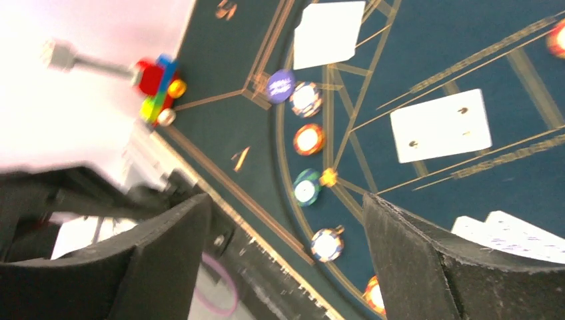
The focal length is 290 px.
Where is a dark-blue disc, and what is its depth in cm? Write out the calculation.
Pixel: (280, 86)
Edge pixels: (280, 69), (280, 103)
Span in the image = 103 − 69 = 34 px
Physical span ≈ 5.1 cm
Distance from the camera = focal length × physical span / span in the image = 290 × 5.1 / 34 = 43.5 cm
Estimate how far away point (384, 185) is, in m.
0.357
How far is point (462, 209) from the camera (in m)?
0.309
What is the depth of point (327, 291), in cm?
40.3
